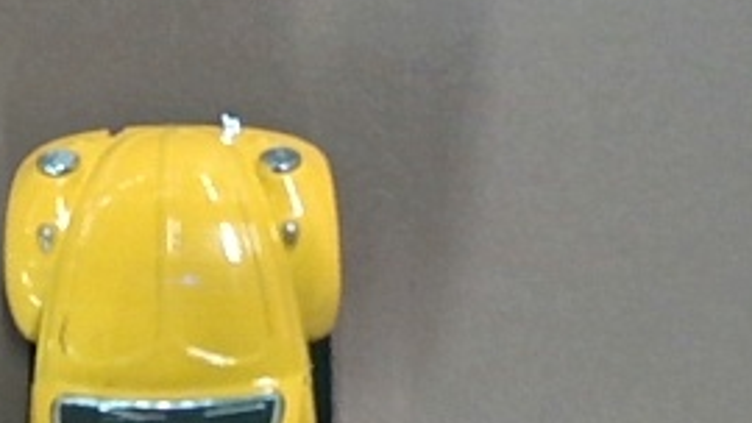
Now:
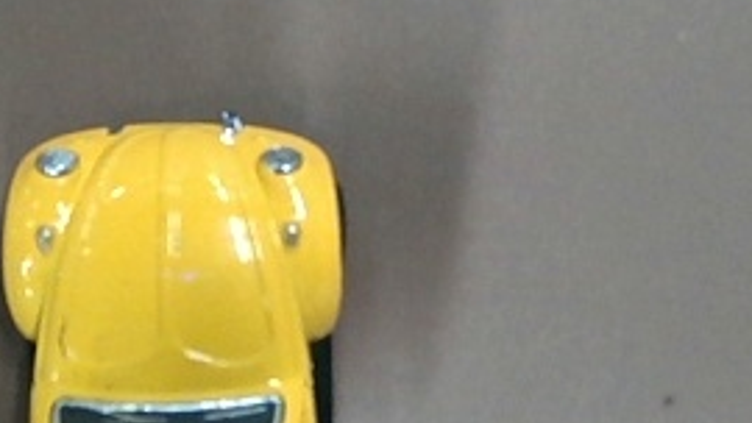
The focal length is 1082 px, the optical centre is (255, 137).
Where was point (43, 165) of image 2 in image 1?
moved
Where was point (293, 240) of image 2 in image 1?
moved
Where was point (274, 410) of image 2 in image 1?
moved
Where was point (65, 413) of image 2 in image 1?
moved
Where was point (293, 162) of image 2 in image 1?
moved
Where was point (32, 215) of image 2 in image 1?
moved
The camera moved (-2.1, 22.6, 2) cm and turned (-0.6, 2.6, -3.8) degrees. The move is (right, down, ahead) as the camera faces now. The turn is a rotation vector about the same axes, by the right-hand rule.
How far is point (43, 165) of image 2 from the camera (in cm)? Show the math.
Match in image 1: it moved, so can't triangulate
Depth ≈ 14.6 cm
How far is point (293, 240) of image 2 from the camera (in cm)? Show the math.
Match in image 1: it moved, so can't triangulate
Depth ≈ 14.3 cm
